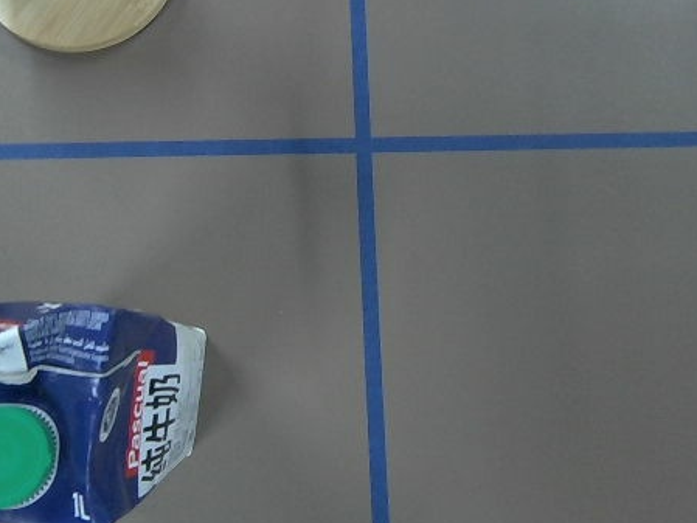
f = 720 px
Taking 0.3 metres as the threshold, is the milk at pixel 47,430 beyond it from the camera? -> no
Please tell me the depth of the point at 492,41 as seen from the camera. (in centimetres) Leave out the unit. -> 46.9
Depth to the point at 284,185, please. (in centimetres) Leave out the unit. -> 44.4
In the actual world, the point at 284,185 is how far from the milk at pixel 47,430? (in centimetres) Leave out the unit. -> 24.5
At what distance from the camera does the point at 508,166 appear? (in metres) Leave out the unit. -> 0.458
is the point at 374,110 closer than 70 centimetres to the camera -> yes
